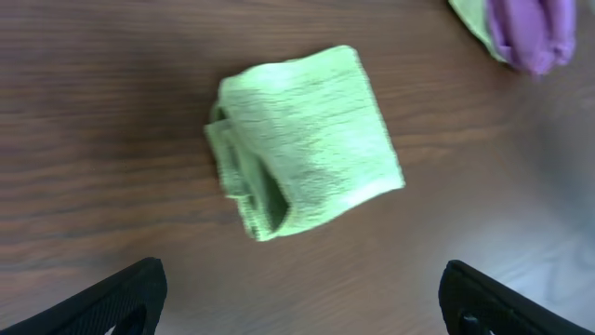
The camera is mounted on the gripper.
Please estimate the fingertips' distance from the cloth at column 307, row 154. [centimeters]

13.7 centimetres

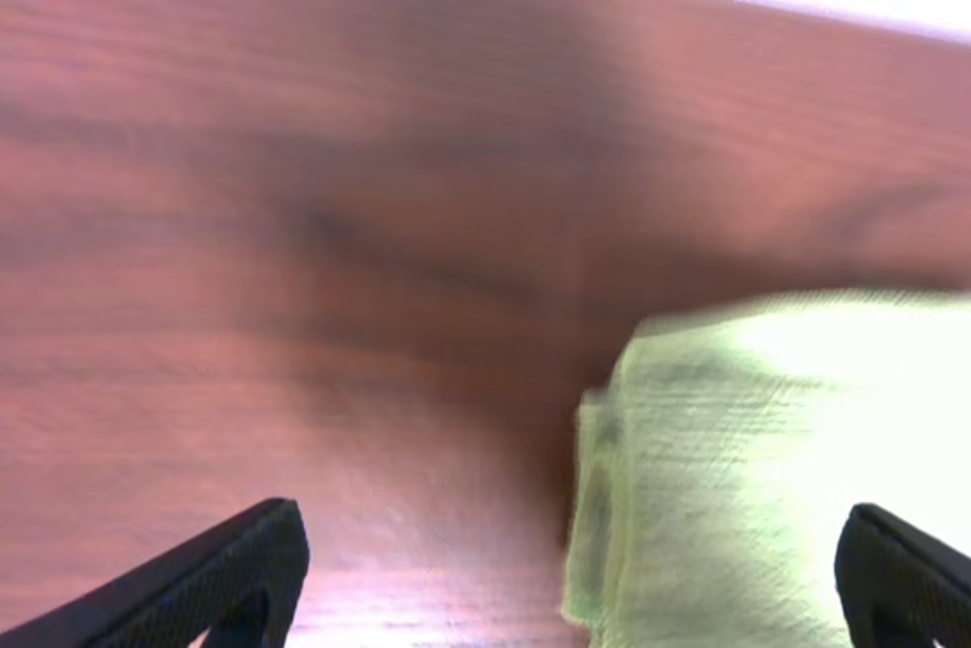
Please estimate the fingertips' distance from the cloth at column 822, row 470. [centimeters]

11.3 centimetres

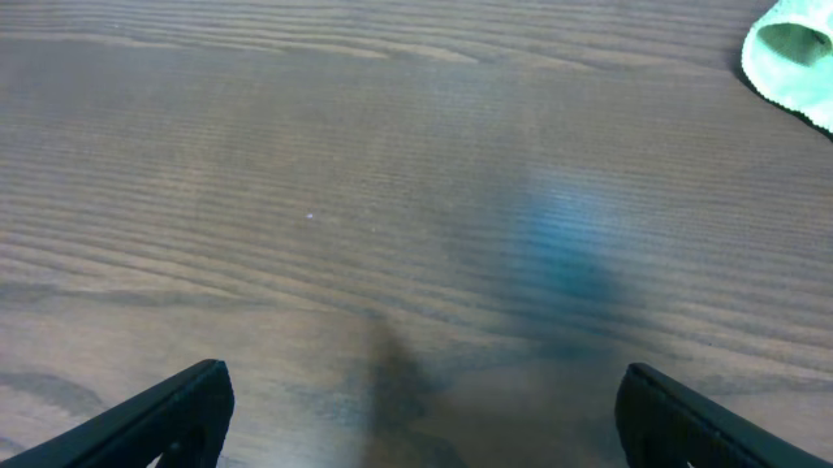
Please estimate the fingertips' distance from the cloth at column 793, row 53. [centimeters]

30.2 centimetres

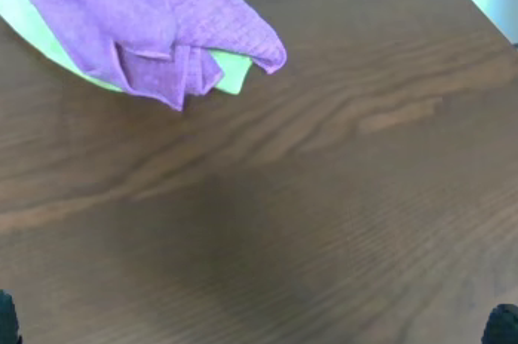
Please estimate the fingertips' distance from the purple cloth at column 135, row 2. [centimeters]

33.0 centimetres

